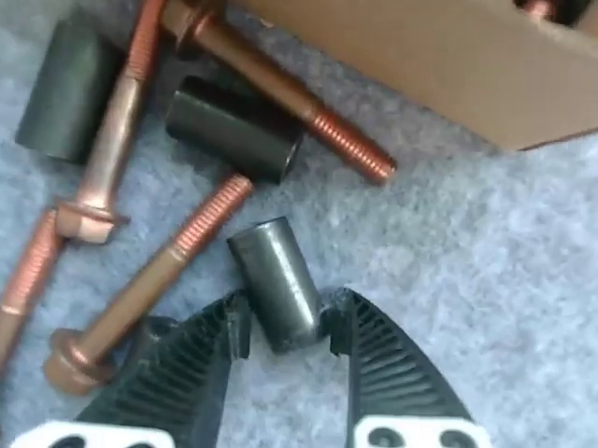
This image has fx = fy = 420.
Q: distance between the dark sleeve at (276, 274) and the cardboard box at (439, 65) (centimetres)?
around 6.1 cm
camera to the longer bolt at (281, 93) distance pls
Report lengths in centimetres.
around 10.8 cm
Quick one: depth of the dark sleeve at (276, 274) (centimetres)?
around 10.8 cm
